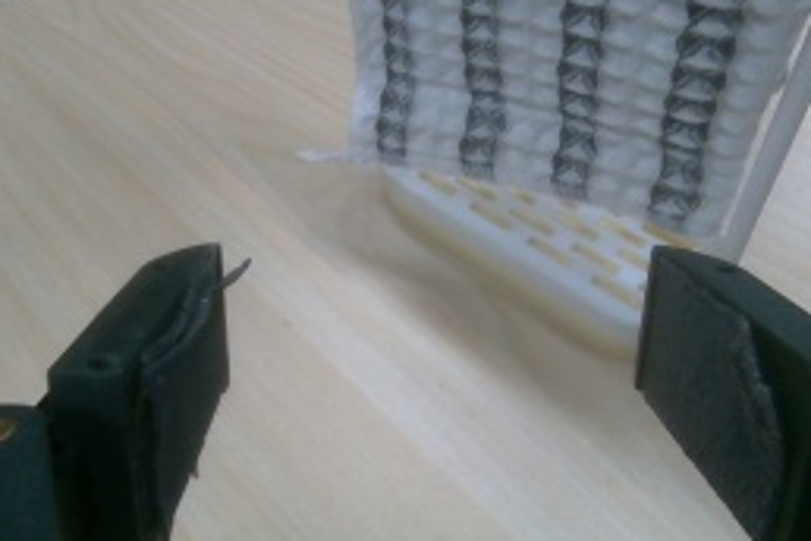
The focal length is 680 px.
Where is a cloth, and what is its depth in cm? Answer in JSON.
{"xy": [583, 20], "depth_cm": 19.3}
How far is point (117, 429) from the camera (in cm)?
6.6
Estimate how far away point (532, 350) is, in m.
0.268
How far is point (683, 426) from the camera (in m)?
0.090
